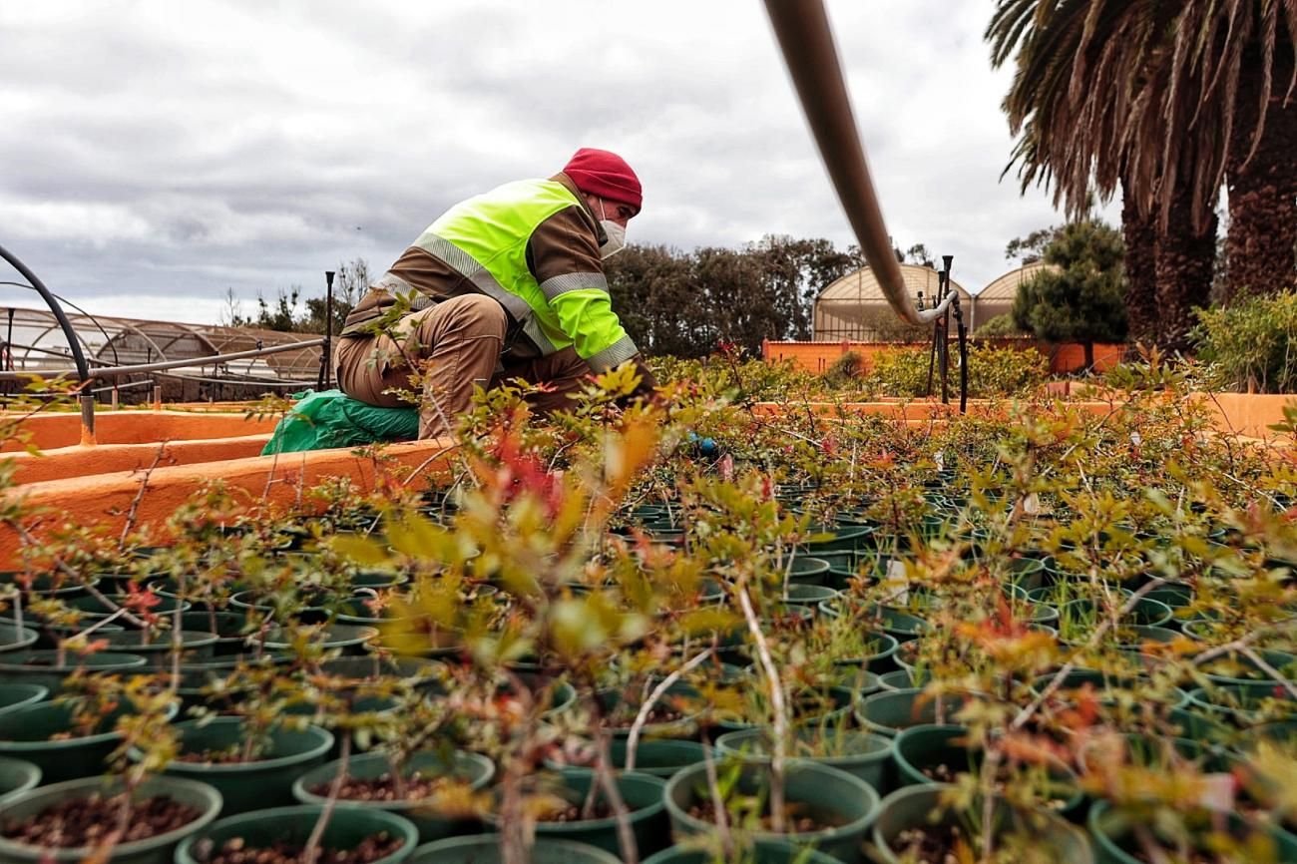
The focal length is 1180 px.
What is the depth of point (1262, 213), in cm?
636.1
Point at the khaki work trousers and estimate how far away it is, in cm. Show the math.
Location: (450, 362)
Edges: (333, 359), (588, 365)
Span in the image = sqrt((588 - 333)^2 + (365 - 359)^2) = 255 px
True span ≈ 61.8 cm
Distance from the camera = focal length * true span / span in the image = 1180 * 61.8 / 255 = 286.0 cm
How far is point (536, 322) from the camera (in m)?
3.184
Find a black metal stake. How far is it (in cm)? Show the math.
Location: (946, 335)
Edges: (945, 404), (946, 255)
Span in the image = sqrt((946 - 945)^2 + (404 - 255)^2) = 149 px
True span ≈ 57.7 cm
Distance from the camera = focal length * true span / span in the image = 1180 * 57.7 / 149 = 457.0 cm
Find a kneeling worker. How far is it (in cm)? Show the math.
Location: (502, 296)
Edges: (351, 397), (640, 200)
Span in the image = sqrt((640 - 351)^2 + (397 - 200)^2) = 350 px
True span ≈ 89.0 cm
Distance from the camera = focal length * true span / span in the image = 1180 * 89.0 / 350 = 300.1 cm
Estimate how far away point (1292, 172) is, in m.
6.248
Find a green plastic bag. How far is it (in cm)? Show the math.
Location: (338, 424)
Edges: (275, 428), (418, 419)
Span in the image = sqrt((418 - 275)^2 + (428 - 419)^2) = 143 px
True span ≈ 38.0 cm
Distance from the camera = focal length * true span / span in the image = 1180 * 38.0 / 143 = 313.6 cm
